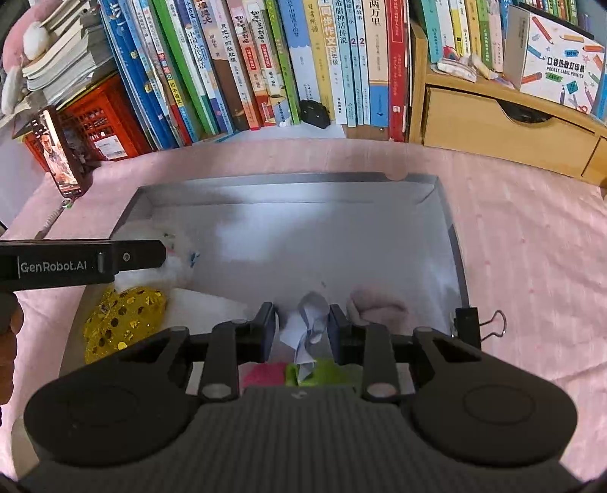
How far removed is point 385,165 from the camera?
27.5 cm

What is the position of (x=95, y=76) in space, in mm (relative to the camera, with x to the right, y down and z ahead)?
(-258, -209, 241)

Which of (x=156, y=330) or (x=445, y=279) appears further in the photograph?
(x=445, y=279)

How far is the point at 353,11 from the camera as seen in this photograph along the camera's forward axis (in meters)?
0.22

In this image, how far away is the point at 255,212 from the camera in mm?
255

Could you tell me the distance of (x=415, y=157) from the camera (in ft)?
0.90

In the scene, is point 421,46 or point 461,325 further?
point 421,46

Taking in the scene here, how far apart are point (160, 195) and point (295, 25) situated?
24.1cm

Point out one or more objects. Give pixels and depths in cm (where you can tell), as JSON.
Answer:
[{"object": "binder clip", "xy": [478, 322]}, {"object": "fluffy toy", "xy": [178, 267]}, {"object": "sequin toy", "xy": [121, 319], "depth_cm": 14.6}]

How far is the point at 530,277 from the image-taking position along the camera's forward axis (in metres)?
0.18

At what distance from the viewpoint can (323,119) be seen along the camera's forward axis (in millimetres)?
333

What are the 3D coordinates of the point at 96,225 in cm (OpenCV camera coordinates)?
(-26.2, -2.1, 29.7)

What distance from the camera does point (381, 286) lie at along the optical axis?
0.644ft

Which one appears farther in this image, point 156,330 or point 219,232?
point 219,232

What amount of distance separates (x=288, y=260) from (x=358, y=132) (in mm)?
199

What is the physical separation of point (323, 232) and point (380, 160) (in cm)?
11.4

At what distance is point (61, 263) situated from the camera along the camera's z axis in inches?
3.48

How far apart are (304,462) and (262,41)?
34.8 centimetres
